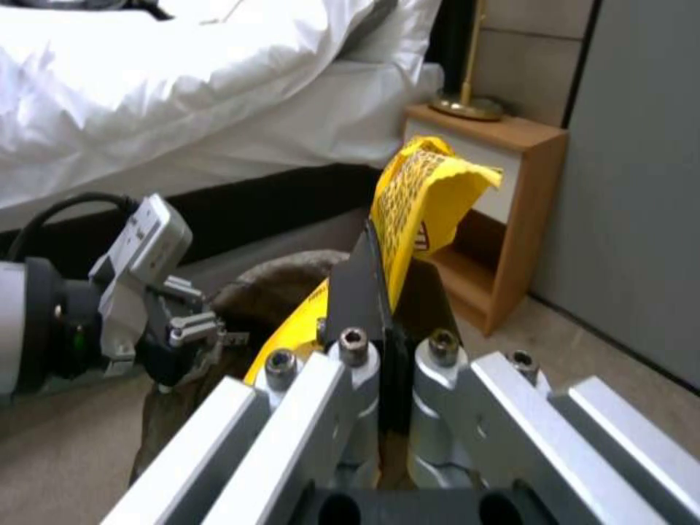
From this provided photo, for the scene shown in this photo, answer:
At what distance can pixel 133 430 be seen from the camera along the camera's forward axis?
72.0cm

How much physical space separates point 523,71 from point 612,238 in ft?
1.511

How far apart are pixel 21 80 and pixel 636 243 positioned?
1.378 m

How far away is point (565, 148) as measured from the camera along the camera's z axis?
1.047m

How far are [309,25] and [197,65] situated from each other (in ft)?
0.961

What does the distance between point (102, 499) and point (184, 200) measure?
43.9cm

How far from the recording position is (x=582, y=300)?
43.79 inches

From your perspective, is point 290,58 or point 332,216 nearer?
point 290,58

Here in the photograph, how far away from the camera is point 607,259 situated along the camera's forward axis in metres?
1.038

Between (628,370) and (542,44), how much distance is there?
2.413 feet

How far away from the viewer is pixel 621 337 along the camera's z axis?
1052mm

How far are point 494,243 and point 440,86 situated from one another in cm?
45.8

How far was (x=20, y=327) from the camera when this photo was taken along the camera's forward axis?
0.232m

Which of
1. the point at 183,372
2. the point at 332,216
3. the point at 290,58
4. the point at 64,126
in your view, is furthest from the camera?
the point at 332,216

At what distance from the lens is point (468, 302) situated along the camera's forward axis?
105.6 centimetres

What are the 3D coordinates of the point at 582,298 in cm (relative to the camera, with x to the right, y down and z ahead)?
(73.2, 8.8, 111.1)

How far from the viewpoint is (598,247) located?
3.446ft

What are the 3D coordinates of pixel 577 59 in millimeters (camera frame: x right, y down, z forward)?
(640, -429, 996)

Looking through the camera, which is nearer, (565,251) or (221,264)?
(221,264)

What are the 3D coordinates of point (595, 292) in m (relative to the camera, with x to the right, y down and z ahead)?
(0.750, 0.072, 1.081)

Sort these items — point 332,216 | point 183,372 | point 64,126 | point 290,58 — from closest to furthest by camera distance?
point 183,372 → point 64,126 → point 290,58 → point 332,216

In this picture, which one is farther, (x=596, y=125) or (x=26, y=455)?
(x=596, y=125)

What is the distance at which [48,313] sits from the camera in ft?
0.798
